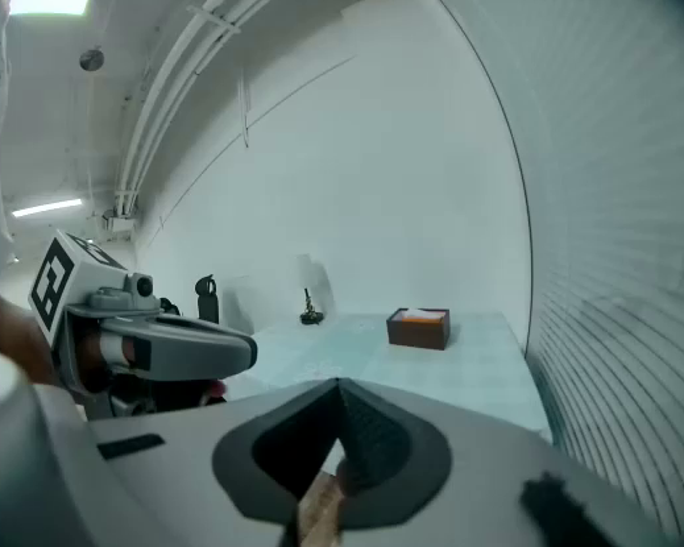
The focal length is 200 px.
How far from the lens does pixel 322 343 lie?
808 millimetres

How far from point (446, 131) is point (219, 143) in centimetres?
169.3

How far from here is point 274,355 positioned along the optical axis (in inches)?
30.19

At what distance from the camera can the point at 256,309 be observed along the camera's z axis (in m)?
1.470

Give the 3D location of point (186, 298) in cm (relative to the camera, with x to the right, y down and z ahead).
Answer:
(-198.1, 31.1, 214.4)

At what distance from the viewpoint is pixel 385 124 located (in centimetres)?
81.1

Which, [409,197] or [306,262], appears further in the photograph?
[306,262]

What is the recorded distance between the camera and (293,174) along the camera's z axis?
1.088 metres

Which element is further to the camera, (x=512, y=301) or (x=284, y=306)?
(x=284, y=306)

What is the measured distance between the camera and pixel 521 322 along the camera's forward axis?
2.293ft

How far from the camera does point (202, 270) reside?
1.791 metres

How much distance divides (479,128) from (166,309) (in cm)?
286.8

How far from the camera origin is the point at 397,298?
0.952 metres

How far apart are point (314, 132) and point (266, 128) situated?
16.23 inches

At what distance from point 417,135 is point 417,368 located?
93.6cm

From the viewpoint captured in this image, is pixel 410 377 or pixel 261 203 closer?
pixel 410 377

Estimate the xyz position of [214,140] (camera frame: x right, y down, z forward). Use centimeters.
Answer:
(-111.9, -118.1, 138.9)
